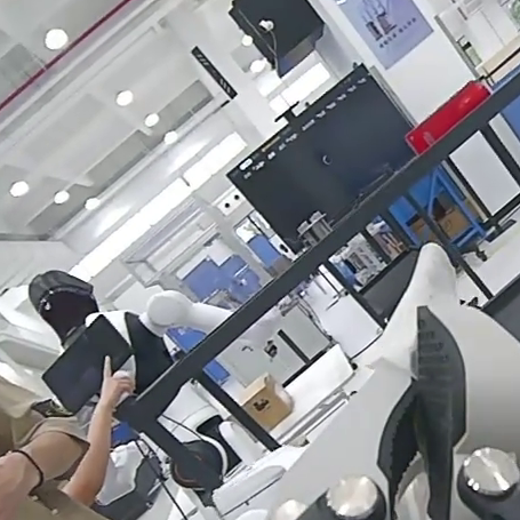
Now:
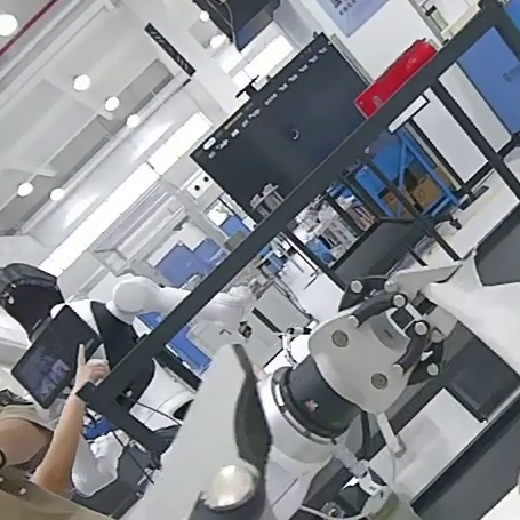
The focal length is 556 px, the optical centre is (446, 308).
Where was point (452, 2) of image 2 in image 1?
[486, 40]
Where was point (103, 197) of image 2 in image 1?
[136, 208]
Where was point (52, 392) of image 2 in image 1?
[80, 399]
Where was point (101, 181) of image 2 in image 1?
[135, 193]
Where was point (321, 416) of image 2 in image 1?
moved
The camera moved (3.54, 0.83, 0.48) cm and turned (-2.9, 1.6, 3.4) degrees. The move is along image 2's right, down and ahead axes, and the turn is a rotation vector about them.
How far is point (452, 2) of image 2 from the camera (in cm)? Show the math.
Same point in image 1: (486, 40)
Lens distortion: too large to triangulate
Depth: about 492.1 cm
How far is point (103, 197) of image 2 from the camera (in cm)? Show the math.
Same point in image 1: (136, 208)
Lens distortion: too large to triangulate
Depth: about 481.7 cm
